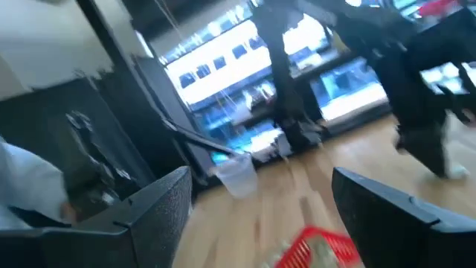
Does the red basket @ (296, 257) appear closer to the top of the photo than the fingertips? No.
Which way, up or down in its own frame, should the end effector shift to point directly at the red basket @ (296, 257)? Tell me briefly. You'd move down.
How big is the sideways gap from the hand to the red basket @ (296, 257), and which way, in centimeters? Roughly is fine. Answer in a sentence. The lateral shift required before the jaws line up with the red basket @ (296, 257) is 6 centimeters to the right.
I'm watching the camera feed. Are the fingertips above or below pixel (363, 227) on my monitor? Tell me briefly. In the image, the fingertips are above pixel (363, 227).
